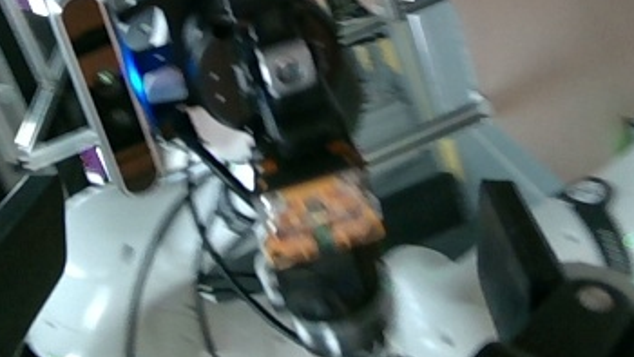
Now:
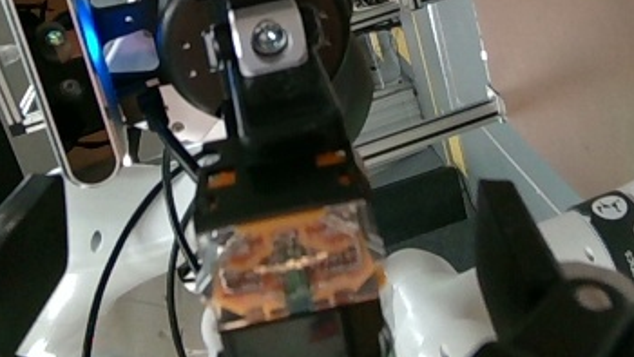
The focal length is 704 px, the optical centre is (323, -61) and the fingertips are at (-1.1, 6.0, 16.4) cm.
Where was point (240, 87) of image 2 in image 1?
[271, 104]
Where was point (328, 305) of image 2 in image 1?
[346, 247]
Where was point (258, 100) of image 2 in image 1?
[283, 112]
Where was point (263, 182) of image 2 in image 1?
[295, 166]
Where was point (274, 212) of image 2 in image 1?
[304, 183]
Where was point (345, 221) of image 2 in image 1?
[353, 188]
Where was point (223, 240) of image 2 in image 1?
[271, 203]
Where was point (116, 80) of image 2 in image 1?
[154, 108]
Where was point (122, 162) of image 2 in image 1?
[160, 173]
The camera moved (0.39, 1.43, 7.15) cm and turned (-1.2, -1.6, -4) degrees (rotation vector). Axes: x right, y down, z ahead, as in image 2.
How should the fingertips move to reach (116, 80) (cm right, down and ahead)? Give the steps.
Same point in image 1: (154, 108)
Lens distortion: small
Corrected for the turn = (154, 108) rotated by (1.2, 1.6, 4) degrees = (165, 80)
Parallax in x = 165 − 116 = 49 px
Pixels from centre = 165 − 323 = -158 px
Depth = (focal length × move right − pixels from centre × move ahead) / parallax = (704 × 0.39 − (-158) × 7.15) / 49 = (274.56 − (-1129.7)) / 49 = 1404.26 / 49 = 28.7 cm
Right of the camera = (x − centre x) × depth / focal length = (116 − 323) × 28.7 / 704 = -8.4 cm
Down from the camera = (y − centre y) × depth / focal length = (80 − (-61)) × 28.7 / 704 = 5.7 cm
From the fingertips = (right, down, depth) − fingertips = (-8.4, 5.7, 28.7) − (-1.1, 6.0, 16.4) = (-7.3, -0.3, 12.3) cm
Between the fingers? no
